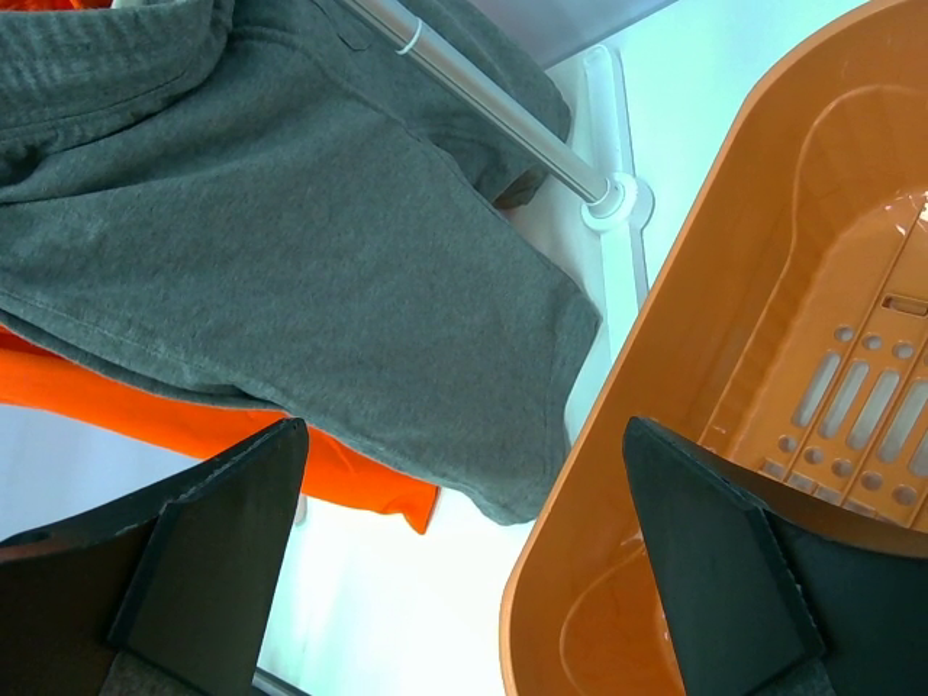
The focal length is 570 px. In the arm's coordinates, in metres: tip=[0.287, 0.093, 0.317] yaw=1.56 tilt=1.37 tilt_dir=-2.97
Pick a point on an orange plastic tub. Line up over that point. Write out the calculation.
Orange plastic tub: at (775, 348)
Spot straight below the gripper: (783, 533)
Offset right in the image: about 0.024 m
Offset up in the image: about 0.112 m
Image right, in the arm's axes = (cos(yaw), sin(yaw)) = (cos(1.56), sin(1.56)) = (0.011, 1.000)
Image up, in the arm's axes = (-sin(yaw), cos(yaw)) = (-1.000, 0.011)
Move = offset right * image right + offset up * image up = 0.024 * (0.011, 1.000) + 0.112 * (-1.000, 0.011) = (-0.112, 0.025) m
Goal = tip + move = (0.287, 0.093) + (-0.112, 0.025) = (0.175, 0.118) m
Distance to move = sqrt((-0.112)^2 + 0.025^2) = 0.115 m
Already lined up (within 0.02 m)? 0.115 >= 0.02, so no
